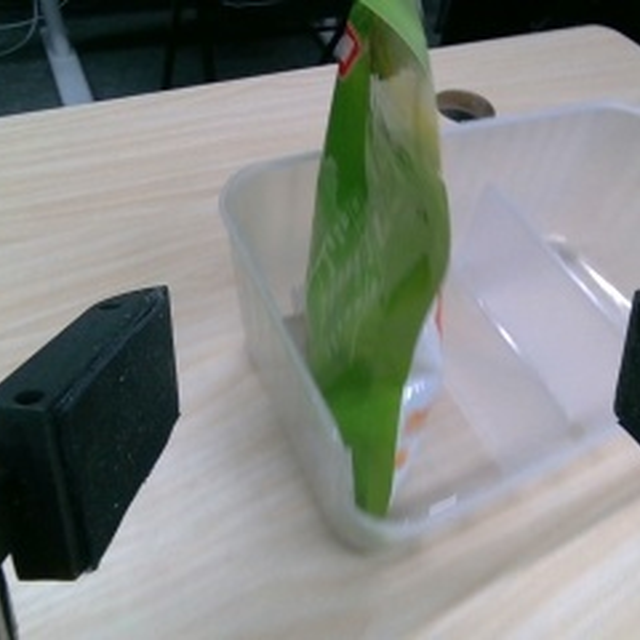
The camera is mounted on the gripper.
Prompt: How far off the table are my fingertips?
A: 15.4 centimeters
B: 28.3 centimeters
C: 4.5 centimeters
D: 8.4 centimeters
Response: A

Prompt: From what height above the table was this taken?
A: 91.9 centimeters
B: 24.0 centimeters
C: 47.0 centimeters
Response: B

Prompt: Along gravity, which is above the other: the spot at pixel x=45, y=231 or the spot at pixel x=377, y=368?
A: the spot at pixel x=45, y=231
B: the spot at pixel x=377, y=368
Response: B

